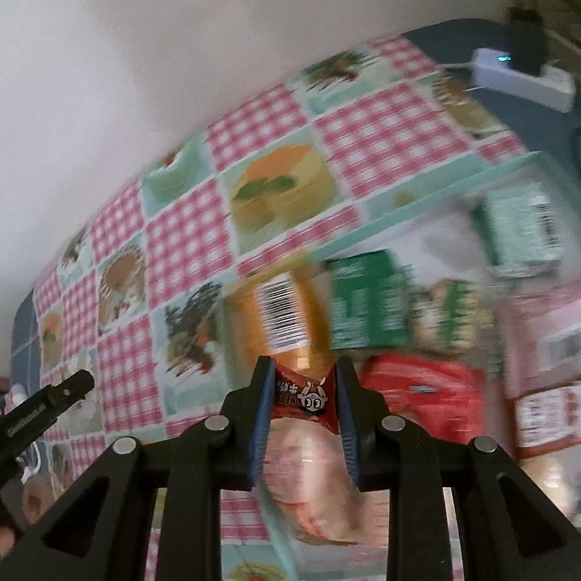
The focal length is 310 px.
**Question:** If a curtain were drawn across the photo starting from the right edge, would the white power strip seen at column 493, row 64 be hidden before the centre is?
**Answer:** Yes.

**Question:** In a horizontally flipped copy of this image, which side of the white power strip would the barcode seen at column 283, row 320 be on, right or left?
**Answer:** Right.

**Question:** Would a line sliding down from the top of the photo reach the white power strip before the barcode?
**Answer:** Yes.

